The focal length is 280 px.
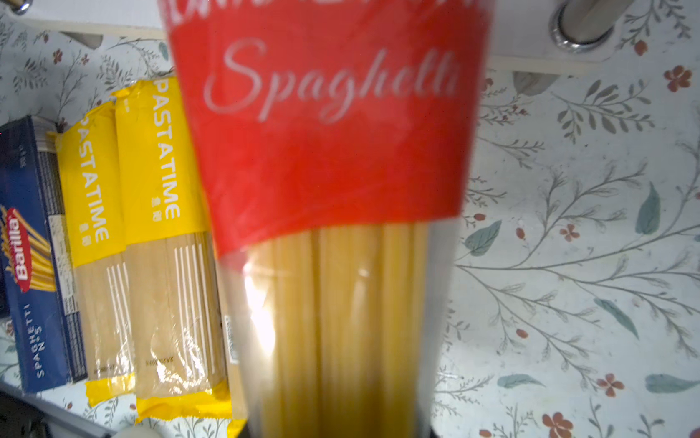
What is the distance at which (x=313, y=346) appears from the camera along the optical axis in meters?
0.06

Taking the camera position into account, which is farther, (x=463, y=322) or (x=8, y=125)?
(x=8, y=125)

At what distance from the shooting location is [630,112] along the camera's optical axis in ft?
0.69

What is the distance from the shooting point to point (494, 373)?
229 millimetres

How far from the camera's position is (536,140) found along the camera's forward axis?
0.22 meters

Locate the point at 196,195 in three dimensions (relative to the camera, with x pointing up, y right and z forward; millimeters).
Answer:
(21, -144, 257)

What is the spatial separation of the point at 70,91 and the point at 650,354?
23.60 inches

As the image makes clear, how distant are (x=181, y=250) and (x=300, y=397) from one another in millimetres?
244

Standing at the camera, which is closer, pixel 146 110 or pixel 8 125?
pixel 146 110

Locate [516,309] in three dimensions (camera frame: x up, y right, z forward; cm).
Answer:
(-6.4, 12.8, 22.6)

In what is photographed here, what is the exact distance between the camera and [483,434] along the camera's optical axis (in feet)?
0.76

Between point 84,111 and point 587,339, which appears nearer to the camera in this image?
point 587,339

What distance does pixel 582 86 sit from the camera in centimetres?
21.4

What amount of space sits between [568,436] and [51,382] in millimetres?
457

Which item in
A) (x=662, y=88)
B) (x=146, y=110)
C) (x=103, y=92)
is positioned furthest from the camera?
(x=103, y=92)

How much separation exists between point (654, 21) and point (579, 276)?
18.2 centimetres

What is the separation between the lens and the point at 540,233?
0.727 feet

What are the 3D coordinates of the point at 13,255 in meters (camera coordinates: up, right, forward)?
(-0.035, -0.350, 0.280)

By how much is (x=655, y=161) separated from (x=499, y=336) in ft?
0.53

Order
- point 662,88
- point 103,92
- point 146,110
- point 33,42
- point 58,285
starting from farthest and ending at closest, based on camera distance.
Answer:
1. point 33,42
2. point 103,92
3. point 58,285
4. point 146,110
5. point 662,88

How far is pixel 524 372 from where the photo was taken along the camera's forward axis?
0.740 ft

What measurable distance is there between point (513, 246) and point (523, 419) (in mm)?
122

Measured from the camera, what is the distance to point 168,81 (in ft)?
0.85
